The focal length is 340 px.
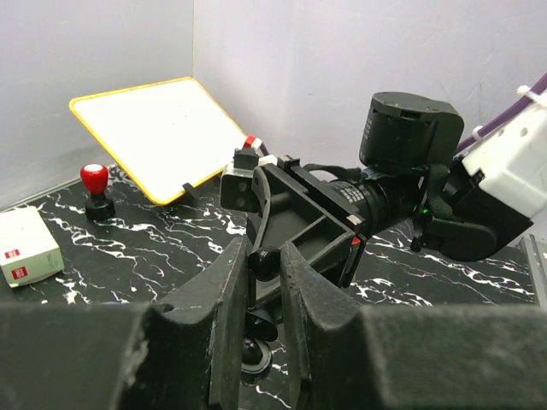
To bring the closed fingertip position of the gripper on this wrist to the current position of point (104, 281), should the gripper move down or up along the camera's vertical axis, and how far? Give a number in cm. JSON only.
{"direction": "down", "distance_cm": 6.8}

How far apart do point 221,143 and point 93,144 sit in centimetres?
23.8

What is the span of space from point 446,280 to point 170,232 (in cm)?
39.6

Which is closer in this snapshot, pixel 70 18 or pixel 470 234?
pixel 470 234

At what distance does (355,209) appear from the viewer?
23.2 cm

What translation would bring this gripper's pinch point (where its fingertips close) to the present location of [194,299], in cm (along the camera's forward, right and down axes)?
(-6.7, -1.6, 0.4)

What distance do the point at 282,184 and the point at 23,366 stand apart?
22.5 cm

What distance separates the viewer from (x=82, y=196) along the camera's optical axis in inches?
20.97

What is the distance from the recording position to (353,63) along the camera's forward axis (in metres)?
0.597

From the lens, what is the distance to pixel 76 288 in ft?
1.240

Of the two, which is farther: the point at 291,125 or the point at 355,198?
the point at 291,125

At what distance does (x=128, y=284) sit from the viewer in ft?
1.287

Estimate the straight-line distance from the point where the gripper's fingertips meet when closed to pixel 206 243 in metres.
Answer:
0.334

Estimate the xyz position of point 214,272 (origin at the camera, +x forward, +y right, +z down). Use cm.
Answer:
(10.4, -1.7, 2.0)

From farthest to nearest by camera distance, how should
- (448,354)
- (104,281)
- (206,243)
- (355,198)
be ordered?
(206,243)
(104,281)
(355,198)
(448,354)

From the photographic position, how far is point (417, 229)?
0.946 feet

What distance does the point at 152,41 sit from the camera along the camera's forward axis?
2.132ft

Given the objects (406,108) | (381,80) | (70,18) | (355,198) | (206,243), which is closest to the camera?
(406,108)

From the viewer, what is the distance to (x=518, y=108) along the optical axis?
0.257m

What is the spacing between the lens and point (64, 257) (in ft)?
1.363

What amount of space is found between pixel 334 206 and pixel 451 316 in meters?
0.205

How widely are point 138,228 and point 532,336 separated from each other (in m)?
0.496

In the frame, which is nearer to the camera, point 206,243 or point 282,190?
point 282,190

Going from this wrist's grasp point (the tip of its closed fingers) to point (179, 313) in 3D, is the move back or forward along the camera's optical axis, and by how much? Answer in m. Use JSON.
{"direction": "back", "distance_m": 0.081}

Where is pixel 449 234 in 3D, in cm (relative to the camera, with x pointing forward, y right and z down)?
(26.7, 14.6, 2.2)

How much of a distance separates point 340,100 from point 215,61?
29.2 centimetres

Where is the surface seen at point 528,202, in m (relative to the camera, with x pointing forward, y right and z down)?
(0.247, 0.195, -0.003)
